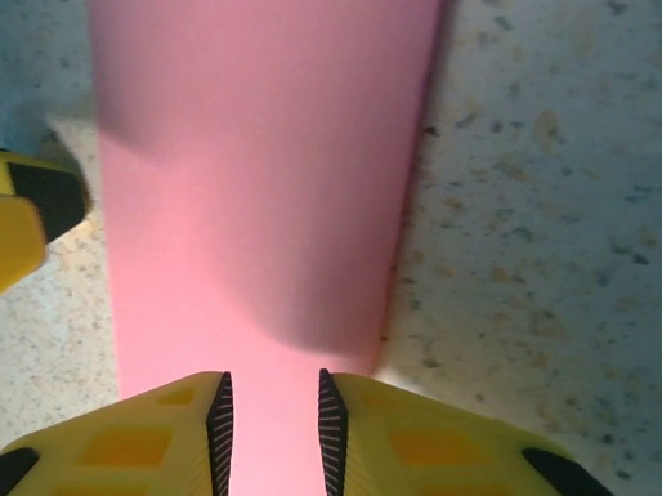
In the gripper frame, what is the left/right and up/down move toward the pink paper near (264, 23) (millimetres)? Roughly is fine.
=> 2 mm left and 62 mm up.
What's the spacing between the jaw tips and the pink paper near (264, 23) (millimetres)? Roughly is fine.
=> 69 mm.
